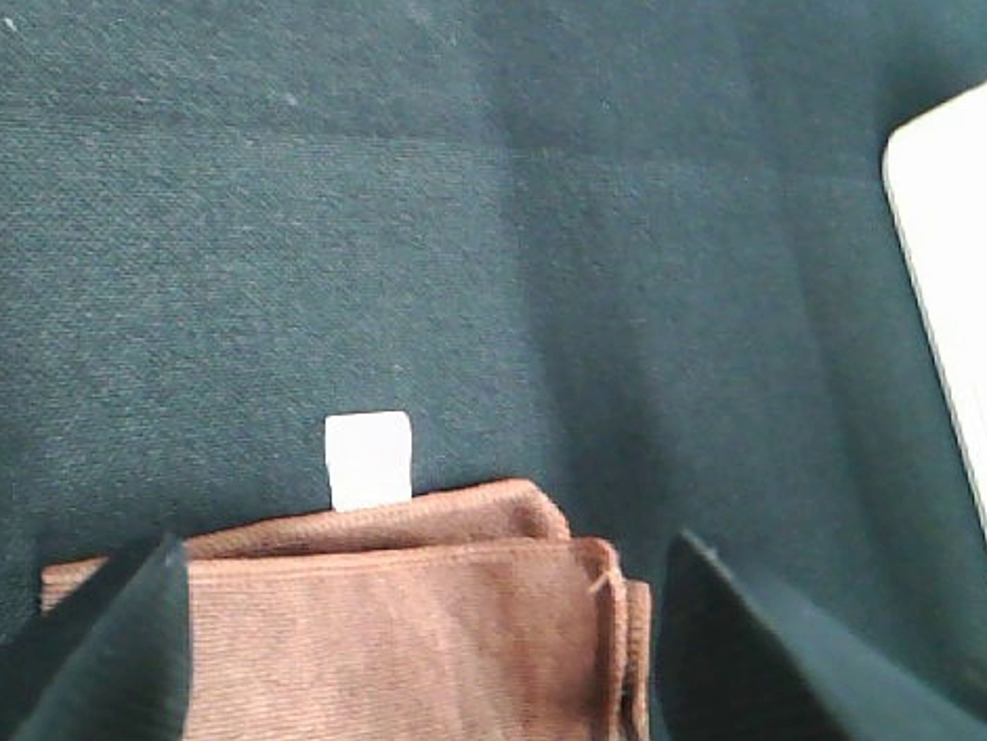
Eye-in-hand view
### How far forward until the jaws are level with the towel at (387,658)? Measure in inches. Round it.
Around 5 in.

